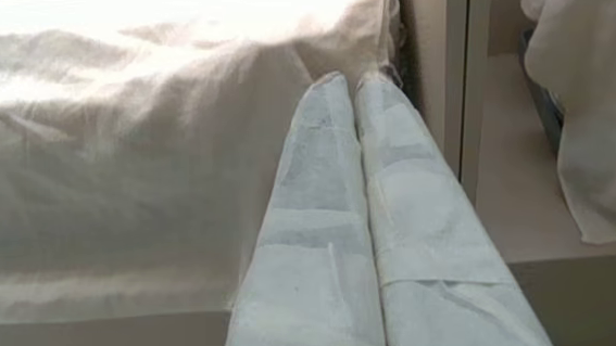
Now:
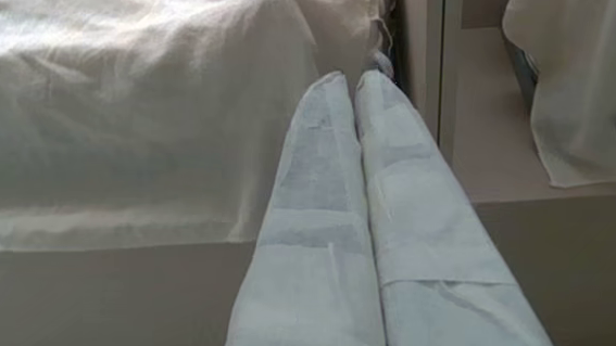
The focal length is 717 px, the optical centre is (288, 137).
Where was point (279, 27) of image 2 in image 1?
[277, 77]
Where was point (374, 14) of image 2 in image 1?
[382, 59]
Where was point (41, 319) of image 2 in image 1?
out of view
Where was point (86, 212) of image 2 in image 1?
[72, 280]
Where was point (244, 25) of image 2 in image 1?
[239, 77]
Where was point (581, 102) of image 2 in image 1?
[615, 149]
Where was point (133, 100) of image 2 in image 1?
[118, 160]
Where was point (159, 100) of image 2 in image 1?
[147, 159]
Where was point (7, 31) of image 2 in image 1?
out of view
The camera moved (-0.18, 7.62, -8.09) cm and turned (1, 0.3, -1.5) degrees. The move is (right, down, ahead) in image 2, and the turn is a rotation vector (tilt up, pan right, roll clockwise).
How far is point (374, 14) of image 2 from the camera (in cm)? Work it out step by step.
Same point in image 1: (382, 59)
Lens distortion: small
Without the rotation = (382, 59) rotated by (-1, -0.3, 1.5) degrees = (380, 74)
Parallax in y = 74 - 14 = 60 px
Pixels from centre = 74 - 137 = -63 px
Depth = (focal length * move down - pixels from centre * move ahead) / parallax = (717 * 7.62 - (-63) * (-8.09)) / 60 = (5463.54 - 509.67) / 60 = 4953.87 / 60 = 82.6 cm
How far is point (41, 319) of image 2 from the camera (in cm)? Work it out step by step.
Same point in image 1: out of view, so can't triangulate
Depth by eye ~ 101.0 cm
